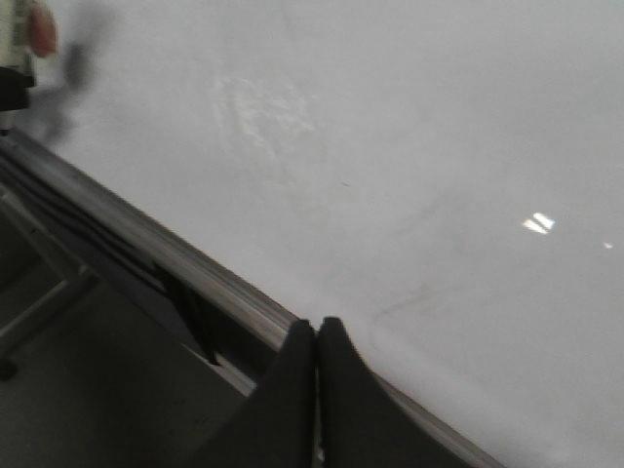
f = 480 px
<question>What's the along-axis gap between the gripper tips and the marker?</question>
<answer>0.182 m from the fingertips.</answer>
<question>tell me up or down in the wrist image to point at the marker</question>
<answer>Nudge it up.</answer>
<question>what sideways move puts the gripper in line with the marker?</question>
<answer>0.162 m left, more or less.</answer>
